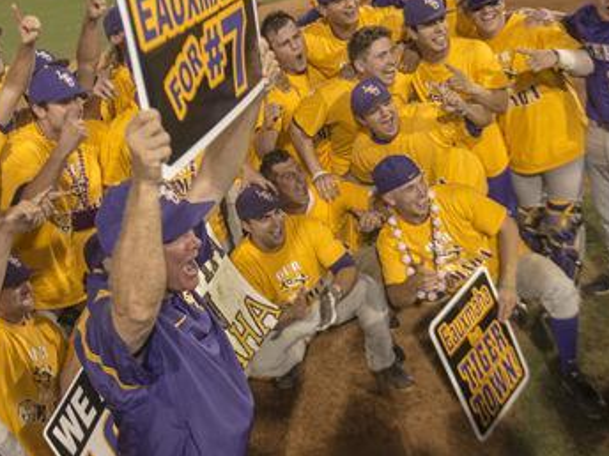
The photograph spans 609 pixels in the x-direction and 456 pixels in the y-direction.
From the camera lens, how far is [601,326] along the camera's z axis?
5901mm

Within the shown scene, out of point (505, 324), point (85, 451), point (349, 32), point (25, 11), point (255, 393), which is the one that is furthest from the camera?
point (25, 11)

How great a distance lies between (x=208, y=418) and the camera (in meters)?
2.81

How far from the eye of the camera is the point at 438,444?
4.96m

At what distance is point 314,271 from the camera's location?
17.9 feet

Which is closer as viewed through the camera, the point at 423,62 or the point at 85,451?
the point at 85,451

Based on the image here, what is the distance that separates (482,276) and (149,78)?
298 centimetres

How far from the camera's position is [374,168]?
17.5ft

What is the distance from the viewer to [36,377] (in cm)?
420

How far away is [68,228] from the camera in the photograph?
545 centimetres

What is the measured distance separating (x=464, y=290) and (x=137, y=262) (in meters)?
2.60

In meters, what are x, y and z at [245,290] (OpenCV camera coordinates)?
(-0.46, 0.48, 5.12)

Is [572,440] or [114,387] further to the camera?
[572,440]

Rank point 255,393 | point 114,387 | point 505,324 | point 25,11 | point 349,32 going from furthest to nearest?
point 25,11, point 349,32, point 255,393, point 505,324, point 114,387

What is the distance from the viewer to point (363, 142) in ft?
19.4

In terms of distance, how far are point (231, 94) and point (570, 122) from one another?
4188 mm

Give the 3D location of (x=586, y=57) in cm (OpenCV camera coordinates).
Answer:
(220, -133, 546)

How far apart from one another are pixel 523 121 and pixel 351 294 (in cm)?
211

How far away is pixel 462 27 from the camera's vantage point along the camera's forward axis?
274 inches

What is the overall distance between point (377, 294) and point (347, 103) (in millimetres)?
1832

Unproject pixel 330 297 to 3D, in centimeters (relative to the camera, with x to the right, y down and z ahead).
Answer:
(19, 54, 528)

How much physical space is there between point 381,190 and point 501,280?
3.58ft
